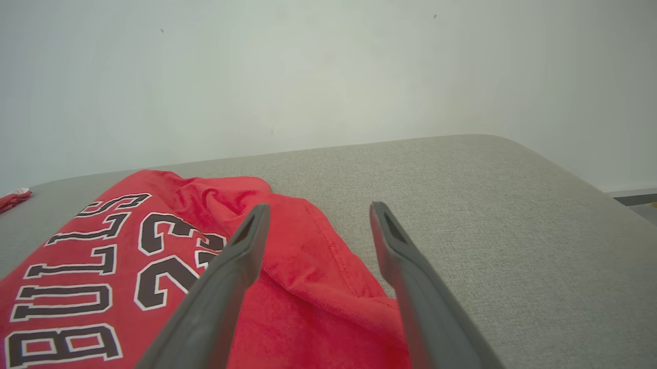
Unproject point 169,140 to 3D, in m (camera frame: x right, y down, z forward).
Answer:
(-0.413, -0.164, 0.630)

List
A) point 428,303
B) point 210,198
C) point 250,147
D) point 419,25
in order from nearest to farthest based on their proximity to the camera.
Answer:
point 428,303 → point 210,198 → point 419,25 → point 250,147

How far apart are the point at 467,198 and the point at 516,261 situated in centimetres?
9.5

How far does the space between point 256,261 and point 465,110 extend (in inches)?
25.45

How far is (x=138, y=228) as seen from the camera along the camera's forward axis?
0.735 ft

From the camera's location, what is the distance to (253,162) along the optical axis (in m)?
0.44

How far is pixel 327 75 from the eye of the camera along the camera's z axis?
55.3 centimetres

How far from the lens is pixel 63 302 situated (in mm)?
183

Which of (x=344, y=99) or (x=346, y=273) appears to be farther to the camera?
(x=344, y=99)

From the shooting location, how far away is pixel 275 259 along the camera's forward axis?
0.665 feet

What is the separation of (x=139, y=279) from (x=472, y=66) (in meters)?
0.68

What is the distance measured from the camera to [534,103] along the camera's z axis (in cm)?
56.5

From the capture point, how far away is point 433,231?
0.794 feet

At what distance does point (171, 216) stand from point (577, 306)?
342 mm

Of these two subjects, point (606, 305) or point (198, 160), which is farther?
point (198, 160)

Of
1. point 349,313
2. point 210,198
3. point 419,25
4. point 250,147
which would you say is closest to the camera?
point 349,313

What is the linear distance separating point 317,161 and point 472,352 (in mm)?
367

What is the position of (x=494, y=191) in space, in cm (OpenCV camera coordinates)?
(19.2, -1.5, 29.0)

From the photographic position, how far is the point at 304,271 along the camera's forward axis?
19.4cm

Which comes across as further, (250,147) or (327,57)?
(250,147)

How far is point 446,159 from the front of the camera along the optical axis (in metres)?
0.37

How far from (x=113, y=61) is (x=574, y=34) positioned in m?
1.01

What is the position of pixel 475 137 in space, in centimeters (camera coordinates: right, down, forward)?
(27.3, -12.7, 46.8)
